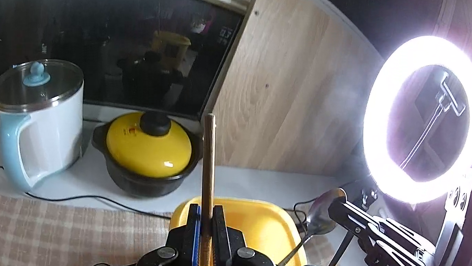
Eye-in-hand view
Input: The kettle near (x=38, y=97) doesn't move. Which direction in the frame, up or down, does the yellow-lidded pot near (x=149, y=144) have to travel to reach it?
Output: Up.
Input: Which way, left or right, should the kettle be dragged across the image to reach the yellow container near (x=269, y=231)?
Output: Right.
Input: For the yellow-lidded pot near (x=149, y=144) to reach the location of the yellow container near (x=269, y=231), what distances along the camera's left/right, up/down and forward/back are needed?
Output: Right 6.4 inches, down 4.4 inches and back 2.4 inches.
